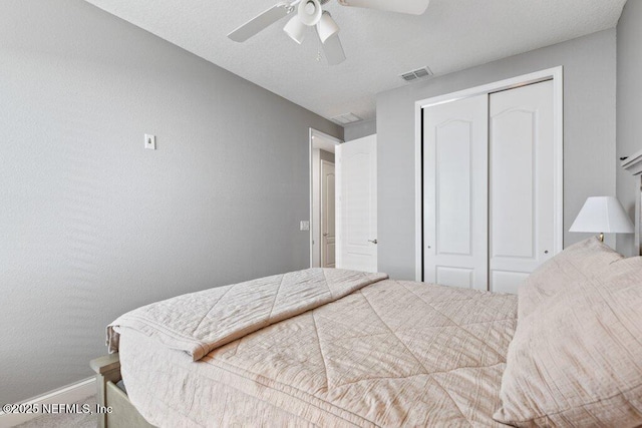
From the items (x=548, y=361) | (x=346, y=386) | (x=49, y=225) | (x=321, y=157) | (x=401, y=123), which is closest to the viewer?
(x=548, y=361)

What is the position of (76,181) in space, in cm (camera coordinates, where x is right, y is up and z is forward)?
(-152, 20, 185)

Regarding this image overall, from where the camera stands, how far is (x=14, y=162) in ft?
5.33

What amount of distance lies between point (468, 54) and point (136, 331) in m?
3.03

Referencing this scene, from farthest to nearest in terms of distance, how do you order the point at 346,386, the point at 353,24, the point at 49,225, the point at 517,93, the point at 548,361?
1. the point at 517,93
2. the point at 353,24
3. the point at 49,225
4. the point at 346,386
5. the point at 548,361

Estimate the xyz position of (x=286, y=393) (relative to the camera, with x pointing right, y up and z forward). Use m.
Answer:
(-0.09, -0.45, 0.74)

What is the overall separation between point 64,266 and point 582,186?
11.9 ft

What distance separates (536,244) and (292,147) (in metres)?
2.59

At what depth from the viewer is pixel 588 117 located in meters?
2.27

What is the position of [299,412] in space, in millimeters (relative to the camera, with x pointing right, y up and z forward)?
(-51, -467, 700)

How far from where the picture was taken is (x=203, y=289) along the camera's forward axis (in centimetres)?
254

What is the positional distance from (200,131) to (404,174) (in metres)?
2.03

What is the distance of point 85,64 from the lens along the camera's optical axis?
190 cm

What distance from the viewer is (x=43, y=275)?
5.61ft

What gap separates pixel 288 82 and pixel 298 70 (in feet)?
0.89

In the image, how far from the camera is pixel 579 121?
7.54 ft

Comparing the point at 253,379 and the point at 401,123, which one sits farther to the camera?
the point at 401,123

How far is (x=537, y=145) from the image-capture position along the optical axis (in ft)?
8.16

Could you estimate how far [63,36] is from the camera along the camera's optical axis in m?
1.81

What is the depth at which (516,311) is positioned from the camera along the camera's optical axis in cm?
125

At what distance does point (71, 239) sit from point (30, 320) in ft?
1.57

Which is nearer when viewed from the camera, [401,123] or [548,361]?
[548,361]

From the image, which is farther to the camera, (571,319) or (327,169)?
(327,169)
